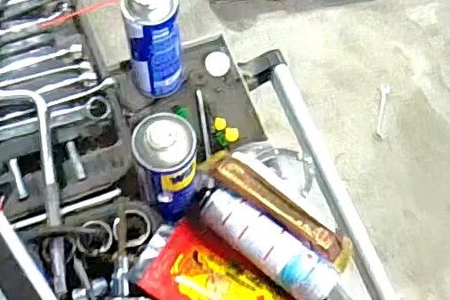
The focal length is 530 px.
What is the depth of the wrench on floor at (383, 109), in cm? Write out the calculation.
Edges: (386, 84), (380, 139)
Real size ≈ 17.2 cm
Size in the image = √((386 − 380)² + (139 − 84)²) = 55 px
Depth = focal length × real size ÷ size in the image = 530 × 17.2 ÷ 55 = 165.7 cm
